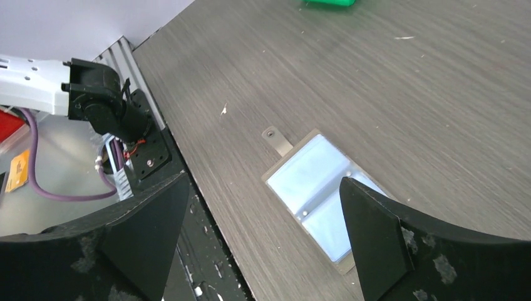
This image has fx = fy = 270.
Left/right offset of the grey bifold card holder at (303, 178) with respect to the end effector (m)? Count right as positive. 0.049
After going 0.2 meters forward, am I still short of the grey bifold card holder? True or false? false
